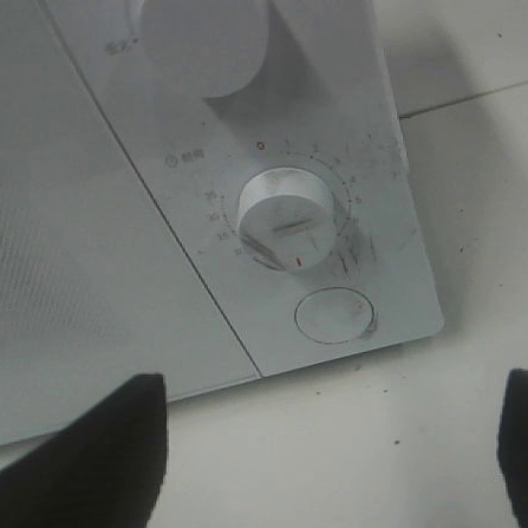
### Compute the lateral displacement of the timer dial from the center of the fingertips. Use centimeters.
Should be 1.4 centimetres to the left.

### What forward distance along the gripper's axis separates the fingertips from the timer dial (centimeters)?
Looks like 10.0 centimetres.

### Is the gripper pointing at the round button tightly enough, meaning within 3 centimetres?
nope

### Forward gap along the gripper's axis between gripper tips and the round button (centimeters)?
13.7 centimetres along the approach axis.

